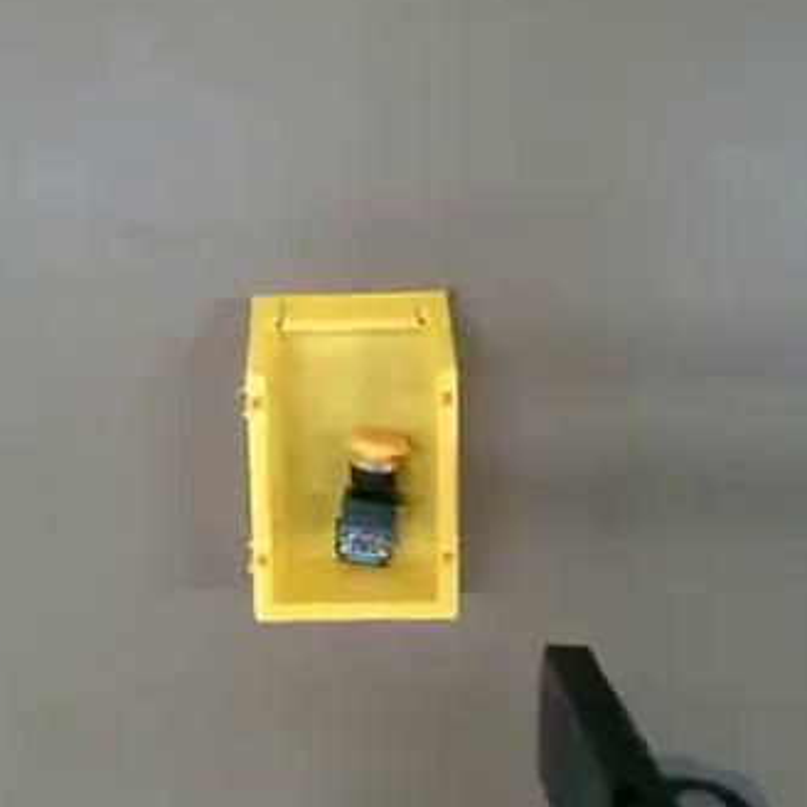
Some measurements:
(1) What's the sideways correction so the jaws line up with the small yellow plastic bin seen at (355, 596)?
Solution: Right 24 mm.
(2) How far must the jaws travel forward to reach the level of the small yellow plastic bin seen at (355, 596)?
Solution: 384 mm.
(3) Is the tiny orange-topped dark bottle seen at (367, 498) left or right of the robot hand?
Solution: Right.
(4) In this picture, how far from the camera is the tiny orange-topped dark bottle seen at (367, 498)?
Solution: 583 mm.
